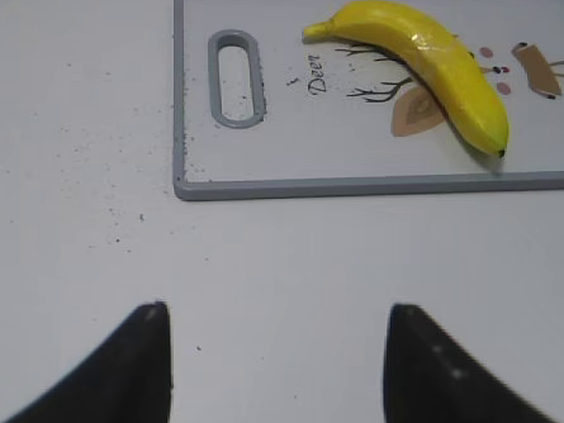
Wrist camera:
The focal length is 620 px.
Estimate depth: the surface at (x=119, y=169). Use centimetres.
It's roughly 42.2 centimetres from the lens.
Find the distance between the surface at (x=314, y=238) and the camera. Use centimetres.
Roughly 39.7 centimetres from the viewpoint.
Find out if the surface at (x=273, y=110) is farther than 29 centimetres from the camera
Yes.
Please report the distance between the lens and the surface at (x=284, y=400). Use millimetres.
The depth is 334 millimetres.
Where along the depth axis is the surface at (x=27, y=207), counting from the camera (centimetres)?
About 40.0 centimetres from the camera.
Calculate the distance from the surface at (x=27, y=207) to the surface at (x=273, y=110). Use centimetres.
approx 18.2 centimetres
